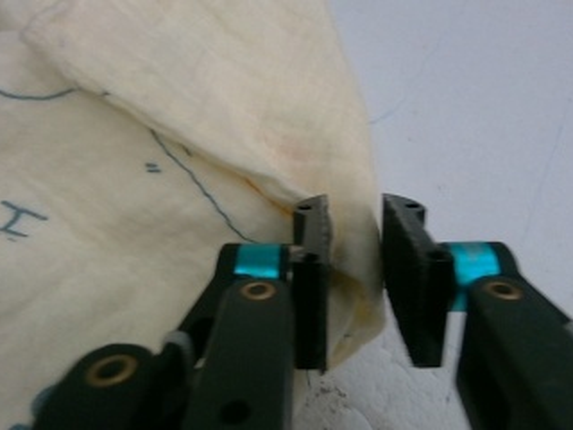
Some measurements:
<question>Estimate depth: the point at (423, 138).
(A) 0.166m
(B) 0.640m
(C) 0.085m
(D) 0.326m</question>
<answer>(A)</answer>
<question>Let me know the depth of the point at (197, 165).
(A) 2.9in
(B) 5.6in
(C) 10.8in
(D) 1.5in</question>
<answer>(B)</answer>
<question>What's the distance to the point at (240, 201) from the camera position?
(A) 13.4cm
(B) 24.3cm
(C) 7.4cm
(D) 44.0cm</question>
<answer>(A)</answer>
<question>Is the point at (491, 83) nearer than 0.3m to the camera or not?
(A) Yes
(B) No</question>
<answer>(A)</answer>
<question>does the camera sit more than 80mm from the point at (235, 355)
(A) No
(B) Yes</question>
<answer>(A)</answer>
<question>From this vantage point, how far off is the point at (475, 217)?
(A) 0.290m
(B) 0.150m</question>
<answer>(B)</answer>
